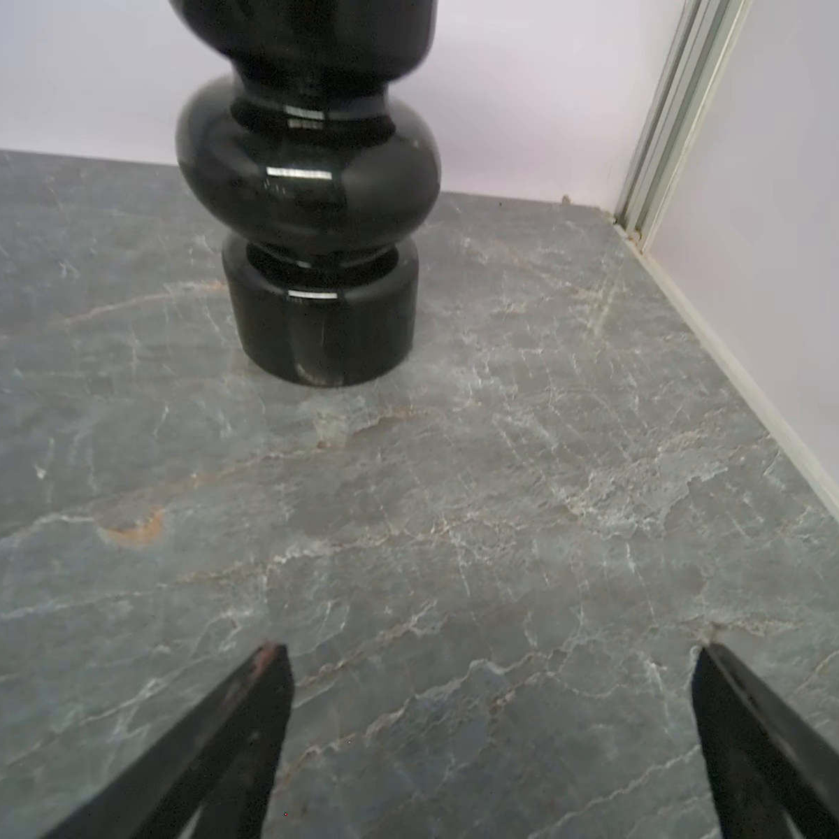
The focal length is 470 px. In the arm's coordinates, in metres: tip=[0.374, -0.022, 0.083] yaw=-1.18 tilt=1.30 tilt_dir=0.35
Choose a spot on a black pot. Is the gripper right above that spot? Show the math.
Black pot: at (312, 219)
Going straight down, the gripper lands at: (456, 769)
Error right in the image ≈ -0.071 m
Error up in the image ≈ 0.137 m
Image right, in the arm's axes = (cos(yaw), sin(yaw)) = (cos(-1.18), sin(-1.18)) = (0.381, -0.925)
Image up, in the arm's axes = (-sin(yaw), cos(yaw)) = (0.925, 0.381)
Move = error right × image right + error up × image up = -0.071 × (0.381, -0.925) + 0.137 × (0.925, 0.381) = (0.100, 0.118) m
Target = tip + move = (0.374, -0.022) + (0.100, 0.118) = (0.474, 0.096) m
Distance to move = √(0.100² + 0.118²) = 0.155 m
Lined up (within 0.02 m)? 0.155 ≥ 0.02, so no
